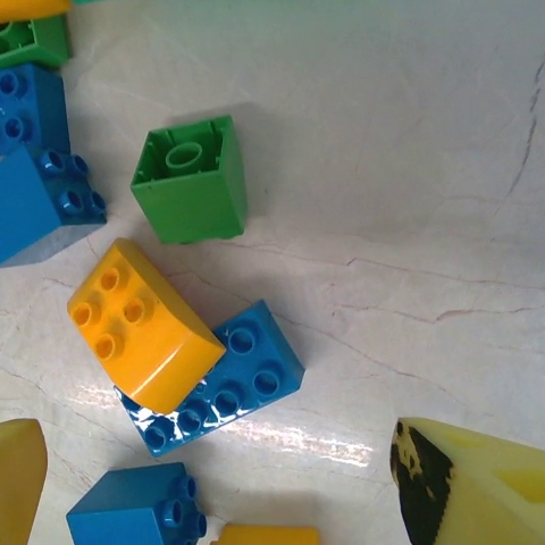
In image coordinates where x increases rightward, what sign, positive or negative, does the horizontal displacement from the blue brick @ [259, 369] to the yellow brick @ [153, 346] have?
Negative.
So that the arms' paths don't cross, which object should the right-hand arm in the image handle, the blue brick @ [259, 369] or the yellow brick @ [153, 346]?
The blue brick.
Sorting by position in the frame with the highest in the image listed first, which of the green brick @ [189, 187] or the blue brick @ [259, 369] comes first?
The green brick.
